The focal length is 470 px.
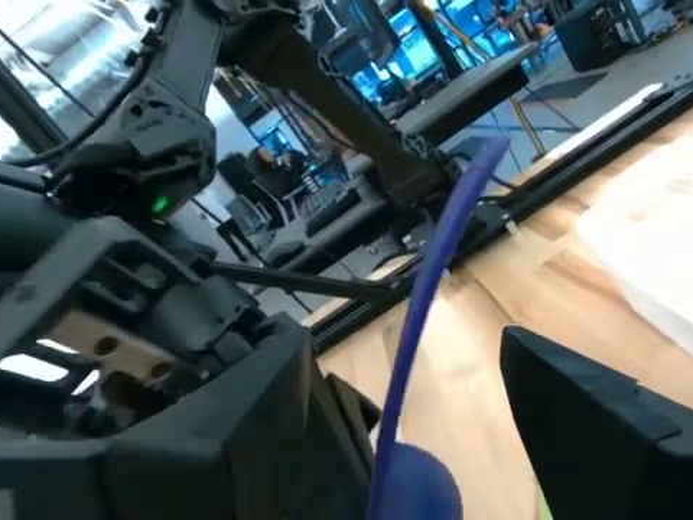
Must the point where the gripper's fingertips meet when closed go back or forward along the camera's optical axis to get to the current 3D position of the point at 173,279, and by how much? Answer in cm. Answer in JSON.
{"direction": "forward", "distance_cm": 3.5}

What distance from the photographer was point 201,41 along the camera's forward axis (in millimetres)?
345

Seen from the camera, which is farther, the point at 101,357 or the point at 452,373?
the point at 452,373

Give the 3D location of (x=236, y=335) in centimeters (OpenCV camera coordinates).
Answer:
(-3.9, 2.7, 16.9)

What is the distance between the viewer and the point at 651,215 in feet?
1.137

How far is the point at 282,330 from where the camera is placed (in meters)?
0.187

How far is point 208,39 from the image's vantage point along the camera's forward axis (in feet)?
1.158

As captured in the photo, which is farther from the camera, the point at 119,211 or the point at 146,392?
the point at 119,211

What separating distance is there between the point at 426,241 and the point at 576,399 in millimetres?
667

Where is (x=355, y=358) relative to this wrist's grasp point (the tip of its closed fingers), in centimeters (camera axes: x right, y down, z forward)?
(-0.3, 10.9, 50.0)

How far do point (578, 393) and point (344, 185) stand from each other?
108.1cm

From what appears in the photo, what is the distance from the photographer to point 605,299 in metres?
0.396

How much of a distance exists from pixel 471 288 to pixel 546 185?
0.199 meters

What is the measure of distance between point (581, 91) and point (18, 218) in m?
4.771

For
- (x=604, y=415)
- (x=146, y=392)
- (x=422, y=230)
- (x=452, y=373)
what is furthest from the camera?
(x=422, y=230)

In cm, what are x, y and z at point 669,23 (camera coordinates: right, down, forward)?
(285.2, -208.6, 397.8)

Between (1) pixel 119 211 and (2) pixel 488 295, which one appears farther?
(2) pixel 488 295

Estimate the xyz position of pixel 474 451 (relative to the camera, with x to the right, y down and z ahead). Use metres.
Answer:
(0.098, 0.146, 0.350)

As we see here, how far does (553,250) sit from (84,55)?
15.106ft

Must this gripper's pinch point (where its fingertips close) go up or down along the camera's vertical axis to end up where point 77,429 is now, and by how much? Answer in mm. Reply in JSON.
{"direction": "down", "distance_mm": 30}

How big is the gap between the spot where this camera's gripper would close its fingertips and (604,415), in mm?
48

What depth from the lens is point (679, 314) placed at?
0.835ft

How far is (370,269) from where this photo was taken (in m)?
0.919

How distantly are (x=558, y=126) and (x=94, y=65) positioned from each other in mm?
3888

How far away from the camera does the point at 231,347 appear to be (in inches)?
6.29

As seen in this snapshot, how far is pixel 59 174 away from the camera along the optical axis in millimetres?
227

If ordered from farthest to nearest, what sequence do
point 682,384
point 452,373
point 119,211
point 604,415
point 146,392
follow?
point 452,373
point 682,384
point 119,211
point 146,392
point 604,415
